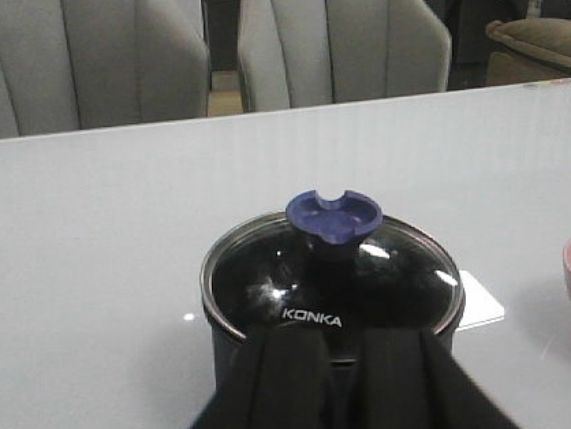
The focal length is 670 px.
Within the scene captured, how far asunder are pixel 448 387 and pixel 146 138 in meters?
0.845

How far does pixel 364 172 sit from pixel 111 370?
41.2cm

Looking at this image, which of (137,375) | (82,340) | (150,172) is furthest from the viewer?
(150,172)

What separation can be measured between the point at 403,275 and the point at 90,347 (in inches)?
9.81

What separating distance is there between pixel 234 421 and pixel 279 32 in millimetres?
1369

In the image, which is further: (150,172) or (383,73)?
(383,73)

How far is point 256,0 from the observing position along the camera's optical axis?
1.358 m

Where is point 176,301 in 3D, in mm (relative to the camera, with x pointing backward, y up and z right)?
(-571, -73, -90)

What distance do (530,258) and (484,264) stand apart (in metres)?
0.049

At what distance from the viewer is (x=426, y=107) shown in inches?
40.03

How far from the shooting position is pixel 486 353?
0.500m

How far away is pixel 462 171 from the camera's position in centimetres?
80.7

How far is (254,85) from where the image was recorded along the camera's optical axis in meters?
1.329

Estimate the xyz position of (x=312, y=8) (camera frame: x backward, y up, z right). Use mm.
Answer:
(-1439, 440, 58)

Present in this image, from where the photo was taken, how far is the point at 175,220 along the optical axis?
70.0 centimetres

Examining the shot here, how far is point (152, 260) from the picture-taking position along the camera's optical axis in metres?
0.633

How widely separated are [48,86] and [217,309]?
3.462 feet

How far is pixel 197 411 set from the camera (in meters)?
0.455

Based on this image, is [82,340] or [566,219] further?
[566,219]

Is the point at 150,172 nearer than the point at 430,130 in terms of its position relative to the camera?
Yes

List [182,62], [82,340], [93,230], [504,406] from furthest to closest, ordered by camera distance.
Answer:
[182,62] > [93,230] > [82,340] > [504,406]

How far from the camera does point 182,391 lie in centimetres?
47.3

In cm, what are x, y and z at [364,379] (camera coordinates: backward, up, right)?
(-10.5, -2.6, 1.2)
